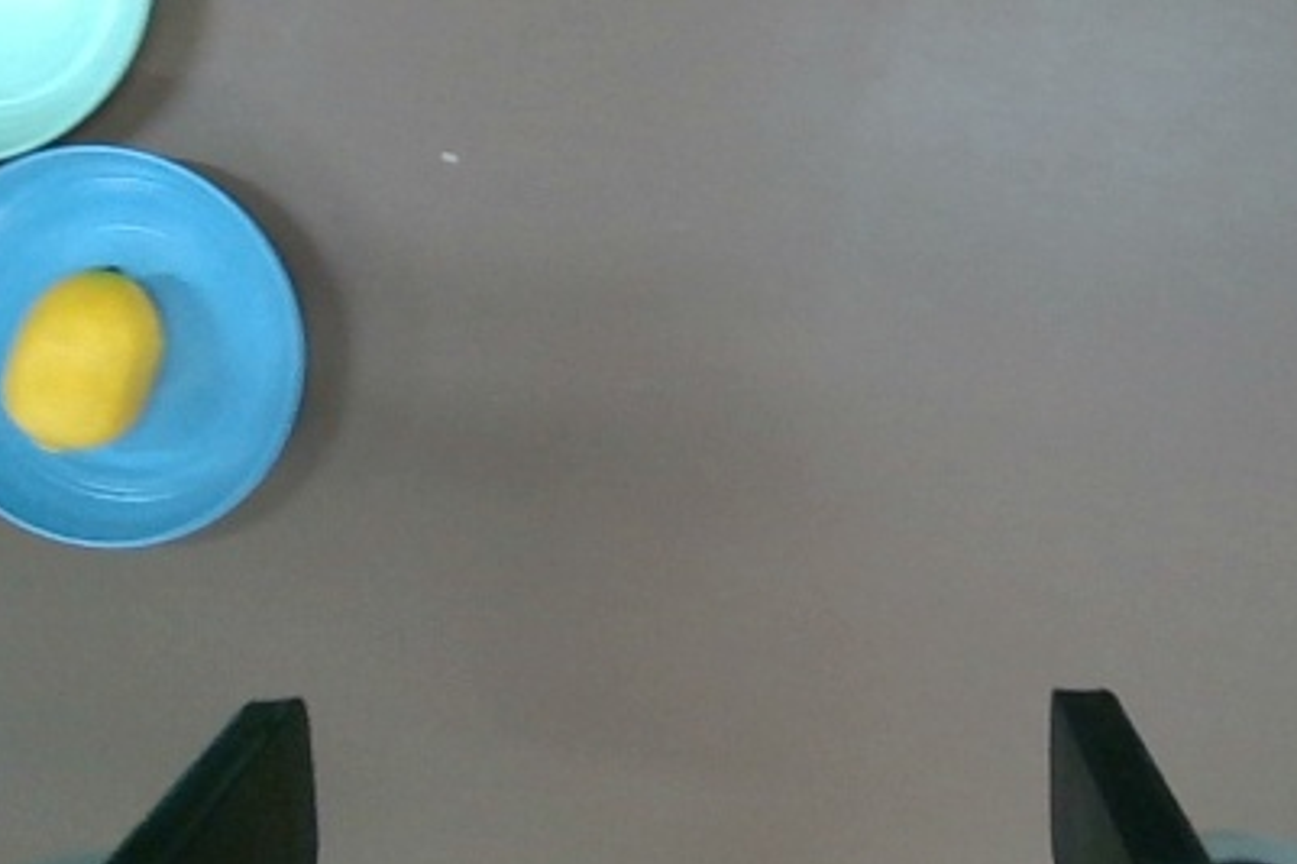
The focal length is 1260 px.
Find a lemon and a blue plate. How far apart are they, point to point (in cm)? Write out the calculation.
Lemon: pixel (85, 354), depth ≈ 56.6 cm
Blue plate: pixel (56, 215), depth ≈ 60.9 cm
Offset across the image ≈ 7.5 cm
Depth offset = 60.9 − 56.6 = 4.3 cm
Straight-line distance = √(offset across the image² + depth offset²) = √(7.5² + 4.3²) = 8.6 cm
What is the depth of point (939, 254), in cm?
61.5
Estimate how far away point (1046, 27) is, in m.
0.604
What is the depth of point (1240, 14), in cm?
60.1
